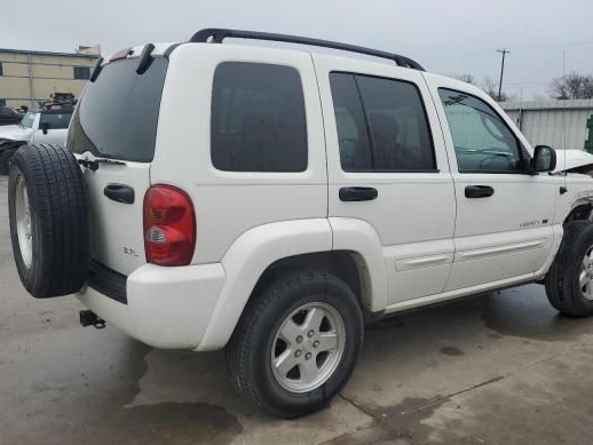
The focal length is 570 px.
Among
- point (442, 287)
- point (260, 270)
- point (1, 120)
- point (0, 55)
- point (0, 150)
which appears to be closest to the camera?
point (260, 270)

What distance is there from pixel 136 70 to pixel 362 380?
2.28 metres

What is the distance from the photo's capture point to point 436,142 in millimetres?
3617

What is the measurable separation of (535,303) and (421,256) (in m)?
2.37

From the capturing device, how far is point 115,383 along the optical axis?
3.60m

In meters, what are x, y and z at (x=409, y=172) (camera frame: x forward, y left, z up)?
(3.45, -0.68, 0.30)

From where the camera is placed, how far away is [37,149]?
3.02m

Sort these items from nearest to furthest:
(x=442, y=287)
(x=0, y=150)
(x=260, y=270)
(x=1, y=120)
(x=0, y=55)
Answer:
(x=260, y=270)
(x=442, y=287)
(x=0, y=150)
(x=1, y=120)
(x=0, y=55)

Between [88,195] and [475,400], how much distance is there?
2501mm

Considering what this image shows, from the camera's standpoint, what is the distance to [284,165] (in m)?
2.94

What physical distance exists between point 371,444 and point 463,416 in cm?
62

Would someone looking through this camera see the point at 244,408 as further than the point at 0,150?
No

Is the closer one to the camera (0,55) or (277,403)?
(277,403)

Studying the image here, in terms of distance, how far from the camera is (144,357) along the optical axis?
399 cm

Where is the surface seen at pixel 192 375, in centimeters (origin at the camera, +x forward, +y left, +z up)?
(370, 67, -99)

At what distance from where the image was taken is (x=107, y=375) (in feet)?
12.2

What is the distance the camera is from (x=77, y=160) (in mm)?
3086

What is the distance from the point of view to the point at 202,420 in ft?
10.3

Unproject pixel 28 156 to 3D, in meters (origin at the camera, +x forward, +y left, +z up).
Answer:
(2.97, 1.38, 0.34)

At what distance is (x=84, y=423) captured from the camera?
123 inches

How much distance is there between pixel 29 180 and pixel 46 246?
0.35 m

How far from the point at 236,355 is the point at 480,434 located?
53.2 inches

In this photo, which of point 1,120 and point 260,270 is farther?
point 1,120
